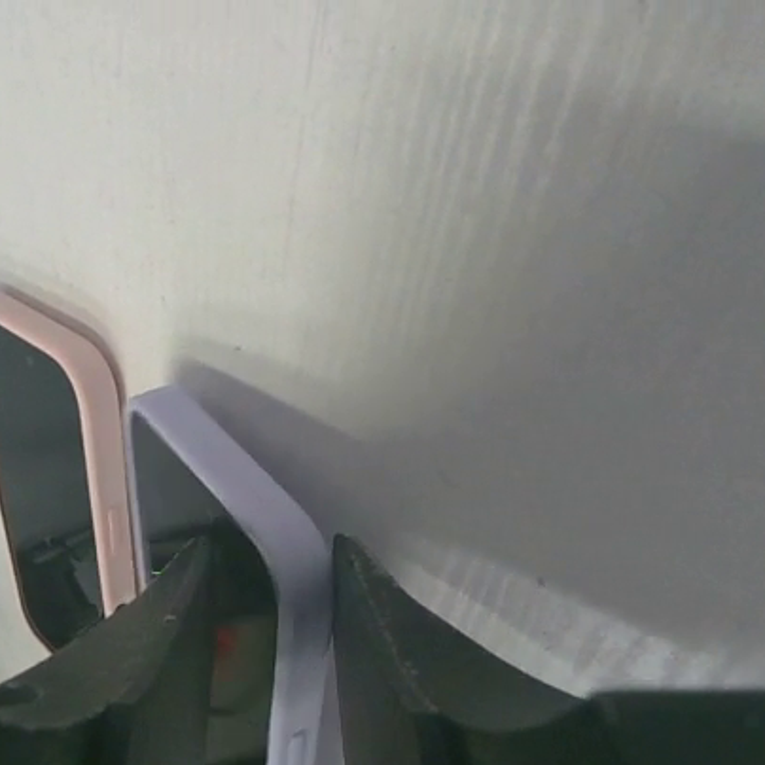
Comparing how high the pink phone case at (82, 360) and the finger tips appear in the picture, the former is higher.
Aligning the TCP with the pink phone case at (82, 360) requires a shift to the left.
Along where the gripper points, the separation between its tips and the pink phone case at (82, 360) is 6.7 cm.
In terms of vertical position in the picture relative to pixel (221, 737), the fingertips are further up.
